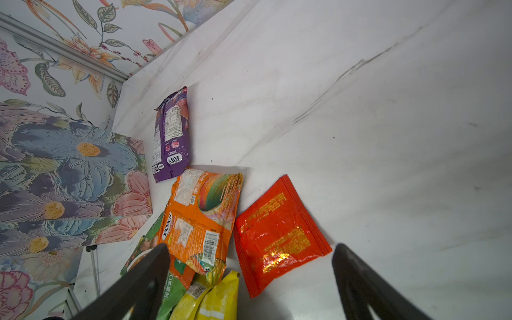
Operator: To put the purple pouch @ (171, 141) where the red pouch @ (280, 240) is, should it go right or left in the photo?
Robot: Right
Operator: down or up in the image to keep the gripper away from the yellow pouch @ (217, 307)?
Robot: Up
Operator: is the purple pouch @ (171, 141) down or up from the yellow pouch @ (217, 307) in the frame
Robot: Up
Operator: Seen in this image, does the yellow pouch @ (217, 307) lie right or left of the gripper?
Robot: Left
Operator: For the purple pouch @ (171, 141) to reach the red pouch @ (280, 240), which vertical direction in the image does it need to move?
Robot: Down
